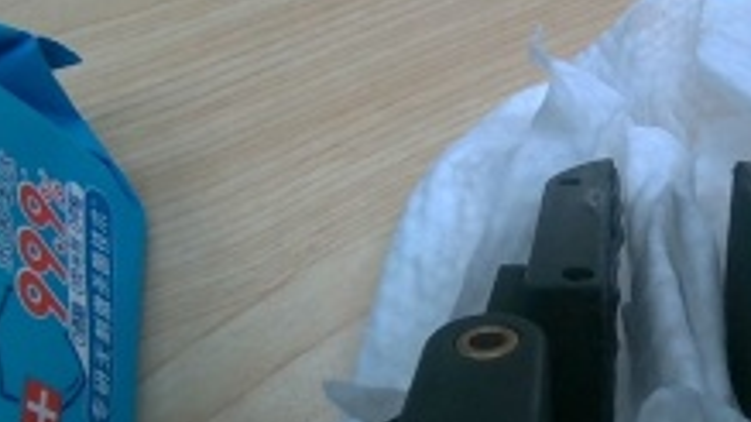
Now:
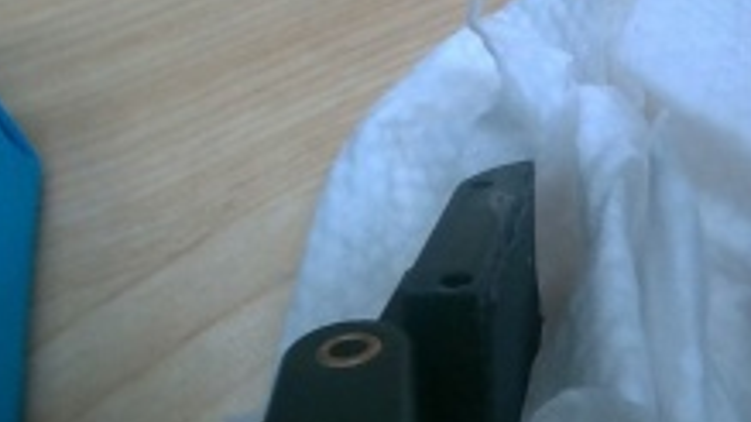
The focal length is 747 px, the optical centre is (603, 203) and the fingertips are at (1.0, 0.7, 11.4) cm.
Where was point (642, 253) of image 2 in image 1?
[679, 273]
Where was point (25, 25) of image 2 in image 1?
[128, 93]
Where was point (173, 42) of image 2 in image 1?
[257, 105]
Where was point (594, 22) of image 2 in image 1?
[638, 78]
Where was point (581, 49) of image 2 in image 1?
[629, 97]
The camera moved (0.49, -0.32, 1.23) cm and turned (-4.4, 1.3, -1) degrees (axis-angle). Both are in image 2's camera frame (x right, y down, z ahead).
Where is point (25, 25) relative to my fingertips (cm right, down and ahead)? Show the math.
Same point in image 1: (128, 93)
Lens distortion: small
Corrected for the turn = (128, 93) rotated by (4.4, -1.3, 1) degrees = (99, 23)
Shift in x = 99 - 25 = 74 px
Pixels from centre = 99 - 603 = -504 px
Depth = (focal length * move right - pixels from centre * move ahead) / shift = (747 * 0.49 - (-504) * 1.23) / 74 = (366.03 - (-619.92)) / 74 = 985.95 / 74 = 13.3 cm
Right of the camera = (x - centre x) * depth / focal length = (25 - 603) * 13.3 / 747 = -10.3 cm
Down from the camera = (y - centre y) * depth / focal length = (25 - 203) * 13.3 / 747 = -3.2 cm
From the fingertips = (right, down, depth) - fingertips = (-10.3, -3.2, 13.3) - (1.0, 0.7, 11.4) = (-11.3, -3.9, 1.9) cm
If I closed now, would that point be between the fingertips? no
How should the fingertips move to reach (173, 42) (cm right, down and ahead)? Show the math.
Same point in image 1: (257, 105)
Lens distortion: small
Corrected for the turn = (257, 105) rotated by (4.4, -1.3, 1) degrees = (234, 38)
Shift in x = 234 - 173 = 61 px
Pixels from centre = 234 - 603 = -369 px
Depth = (focal length * move right - pixels from centre * move ahead) / shift = (747 * 0.49 - (-369) * 1.23) / 61 = (366.03 - (-453.87)) / 61 = 819.9 / 61 = 13.4 cm
Right of the camera = (x - centre x) * depth / focal length = (173 - 603) * 13.4 / 747 = -7.7 cm
Down from the camera = (y - centre y) * depth / focal length = (42 - 203) * 13.4 / 747 = -2.9 cm
From the fingertips = (right, down, depth) - fingertips = (-7.7, -2.9, 13.4) - (1.0, 0.7, 11.4) = (-8.7, -3.6, 2.0) cm
If I closed now, would that point be between the fingertips? no
